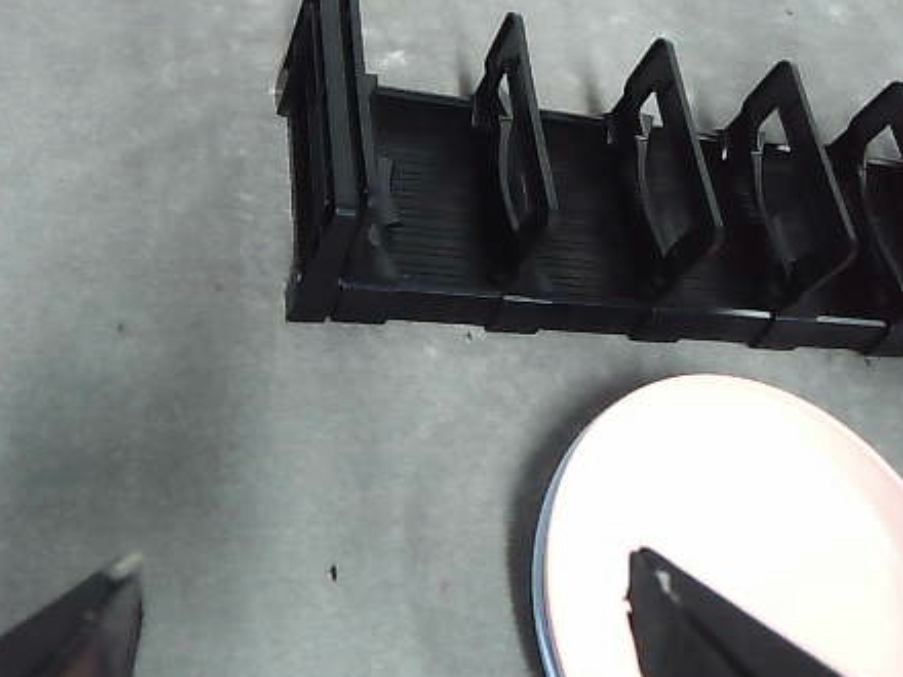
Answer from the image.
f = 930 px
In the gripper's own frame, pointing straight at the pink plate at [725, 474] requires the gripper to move down.
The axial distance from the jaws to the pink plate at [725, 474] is 0.254 meters.
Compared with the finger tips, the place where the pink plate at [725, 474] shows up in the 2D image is higher.
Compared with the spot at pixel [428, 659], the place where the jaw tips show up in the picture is higher.
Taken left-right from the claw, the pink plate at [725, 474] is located 0.145 meters right.
